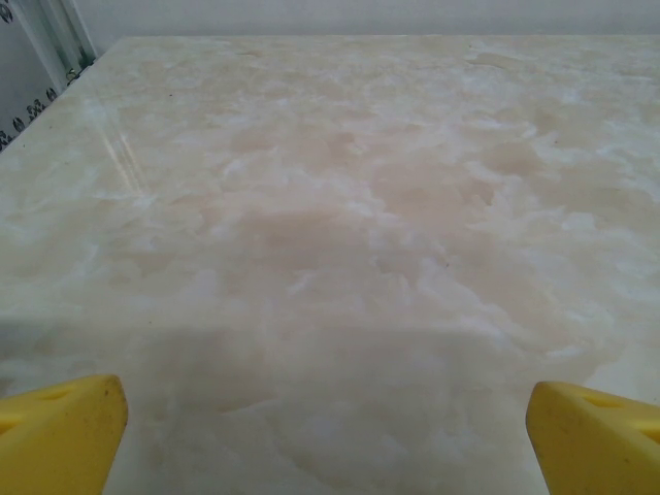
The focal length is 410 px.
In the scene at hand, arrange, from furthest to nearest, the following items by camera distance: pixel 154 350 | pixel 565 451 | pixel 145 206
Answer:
pixel 145 206, pixel 154 350, pixel 565 451

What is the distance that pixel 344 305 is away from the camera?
188 millimetres

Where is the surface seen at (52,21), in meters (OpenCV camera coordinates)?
(-0.268, -0.227, 0.397)

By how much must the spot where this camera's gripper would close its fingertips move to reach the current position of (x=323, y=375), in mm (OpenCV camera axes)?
(-1, 17, 72)

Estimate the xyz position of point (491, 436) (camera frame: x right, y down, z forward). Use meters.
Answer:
(0.062, 0.068, 0.147)

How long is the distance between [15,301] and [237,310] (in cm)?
11.1

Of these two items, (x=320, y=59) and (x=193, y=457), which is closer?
(x=193, y=457)

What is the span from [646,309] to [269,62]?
12.99 inches

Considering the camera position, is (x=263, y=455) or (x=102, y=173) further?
(x=102, y=173)

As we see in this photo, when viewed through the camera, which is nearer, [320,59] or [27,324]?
[27,324]

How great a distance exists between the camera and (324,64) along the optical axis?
35.6 centimetres

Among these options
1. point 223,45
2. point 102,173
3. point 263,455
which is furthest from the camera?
point 223,45

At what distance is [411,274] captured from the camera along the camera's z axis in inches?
7.80

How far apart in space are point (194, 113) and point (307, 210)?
5.69 inches

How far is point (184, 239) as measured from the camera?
22.0 centimetres

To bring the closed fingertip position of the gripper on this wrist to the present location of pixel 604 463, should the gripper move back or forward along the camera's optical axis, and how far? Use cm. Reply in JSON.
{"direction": "back", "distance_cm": 2.4}

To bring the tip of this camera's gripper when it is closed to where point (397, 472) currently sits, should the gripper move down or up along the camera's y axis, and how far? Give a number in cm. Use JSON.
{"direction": "down", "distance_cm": 4.3}

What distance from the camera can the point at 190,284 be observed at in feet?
0.655

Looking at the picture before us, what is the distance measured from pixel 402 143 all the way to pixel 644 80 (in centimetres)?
21.2

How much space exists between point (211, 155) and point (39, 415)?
0.727 feet

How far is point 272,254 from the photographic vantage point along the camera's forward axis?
21.1cm

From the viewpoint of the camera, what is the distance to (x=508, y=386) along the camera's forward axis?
0.522 ft

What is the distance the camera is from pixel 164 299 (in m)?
0.194

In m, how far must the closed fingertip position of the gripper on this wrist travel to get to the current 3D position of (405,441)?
0.070

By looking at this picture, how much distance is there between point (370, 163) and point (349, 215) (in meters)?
0.049

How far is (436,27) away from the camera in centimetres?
39.4

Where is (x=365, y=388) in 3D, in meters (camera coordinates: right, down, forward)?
(0.017, 0.055, 0.161)
